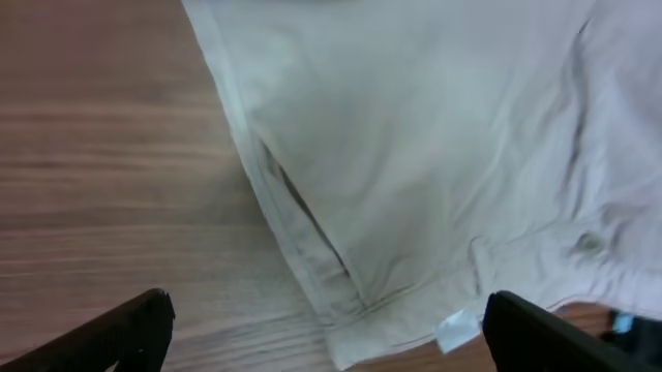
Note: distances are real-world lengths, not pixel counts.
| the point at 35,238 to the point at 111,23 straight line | 15 centimetres |
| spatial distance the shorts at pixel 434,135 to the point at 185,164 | 18 centimetres |
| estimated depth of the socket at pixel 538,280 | No socket in this image |
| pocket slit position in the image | 294,192 |
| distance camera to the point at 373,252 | 26 centimetres |
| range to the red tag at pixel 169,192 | No red tag in view |
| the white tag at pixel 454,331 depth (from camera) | 28 centimetres |
